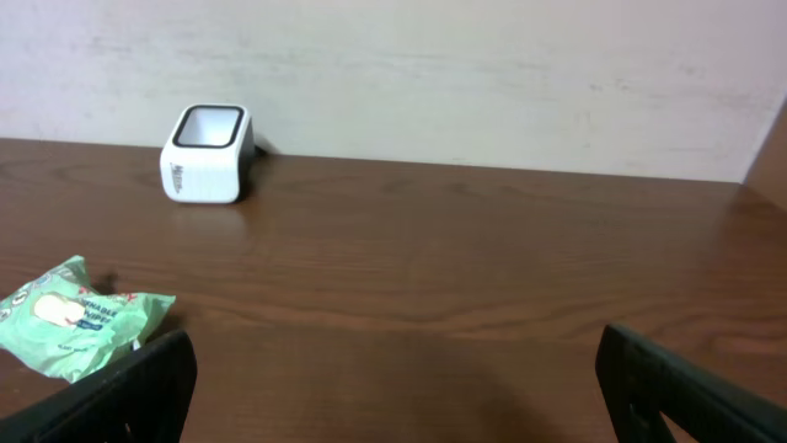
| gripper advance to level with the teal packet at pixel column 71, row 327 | 13.1cm |
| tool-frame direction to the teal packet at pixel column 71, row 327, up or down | down |
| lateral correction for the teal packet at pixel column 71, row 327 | left |
